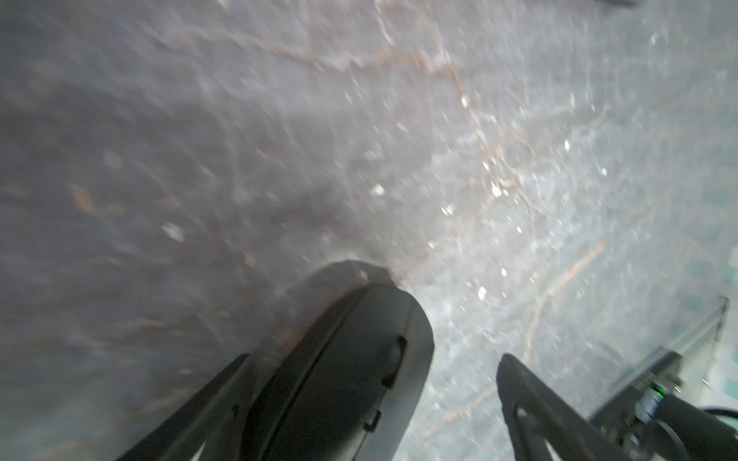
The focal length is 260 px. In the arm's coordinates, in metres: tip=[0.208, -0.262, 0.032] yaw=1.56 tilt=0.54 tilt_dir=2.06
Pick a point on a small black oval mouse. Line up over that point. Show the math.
Small black oval mouse: at (334, 407)
Spot straight below the gripper: (370, 365)
Offset right in the image ≈ -0.016 m
Offset up in the image ≈ -0.005 m
Image right, in the arm's axes = (cos(yaw), sin(yaw)) = (cos(1.56), sin(1.56)) = (0.011, 1.000)
Image up, in the arm's axes = (-sin(yaw), cos(yaw)) = (-1.000, 0.011)
Move = offset right × image right + offset up × image up = -0.016 × (0.011, 1.000) + (-0.005) × (-1.000, 0.011) = (0.005, -0.016) m
Goal = tip + move = (0.208, -0.262) + (0.005, -0.016) = (0.213, -0.278) m
Distance to move = √(0.005² + (-0.016)²) = 0.017 m
Lined up to begin with (within 0.02 m)? 0.017 < 0.02, so yes
